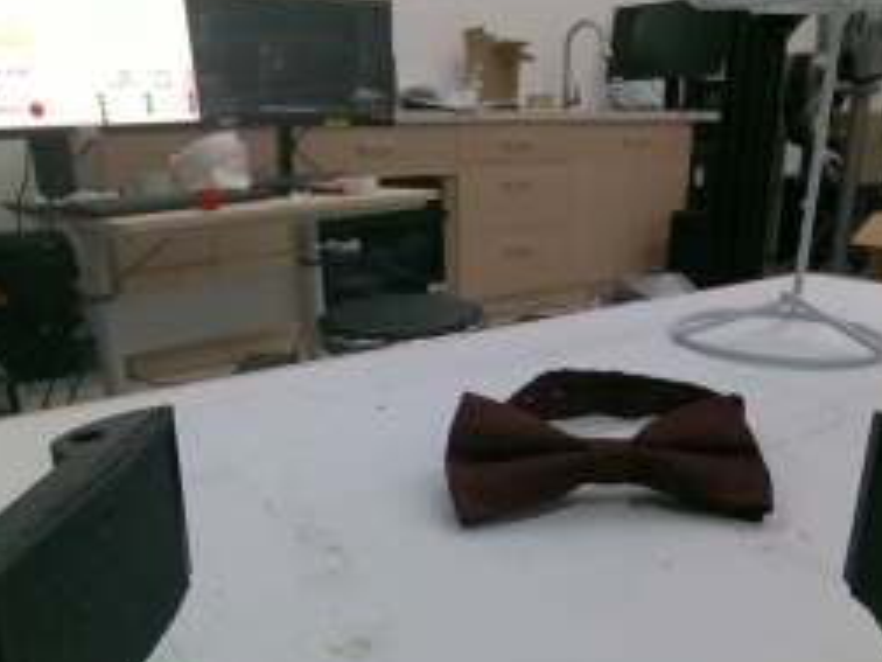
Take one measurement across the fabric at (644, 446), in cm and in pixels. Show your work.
Physical size ≈ 12.0 cm
Edges: (449, 449), (757, 445)
Size in pixels = sqrt((757 - 449)^2 + (449 - 445)^2) = 308 px
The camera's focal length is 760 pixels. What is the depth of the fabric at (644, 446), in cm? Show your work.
Depth = focal length * physical size / size in pixels = 760 * 12.0 / 308 = 29.6 cm
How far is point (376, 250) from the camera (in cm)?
299.8
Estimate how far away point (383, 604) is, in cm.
23.5
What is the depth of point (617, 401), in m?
0.377
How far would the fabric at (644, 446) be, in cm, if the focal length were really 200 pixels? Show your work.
Depth = focal length * physical size / size in pixels = 200 * 12.0 / 308 = 7.8 cm
